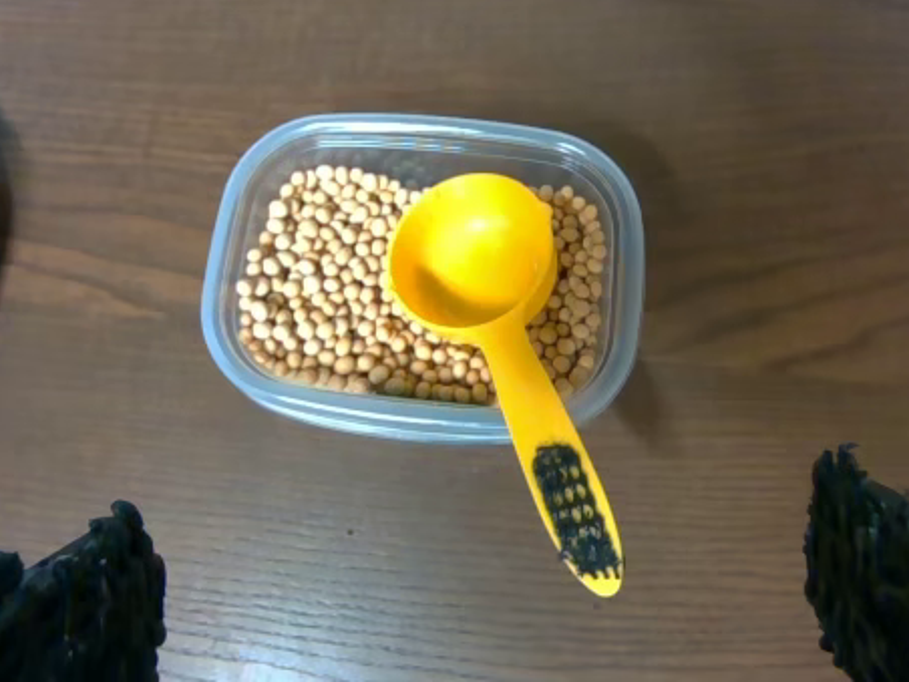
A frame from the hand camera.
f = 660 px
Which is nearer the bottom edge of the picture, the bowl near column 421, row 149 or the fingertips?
The fingertips
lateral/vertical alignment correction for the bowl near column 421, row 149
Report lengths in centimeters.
2 cm left, 2 cm up
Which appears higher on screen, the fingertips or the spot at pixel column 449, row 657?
The fingertips
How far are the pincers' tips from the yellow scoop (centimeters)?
Roughly 18 cm
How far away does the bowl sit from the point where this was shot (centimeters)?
Roughly 26 cm
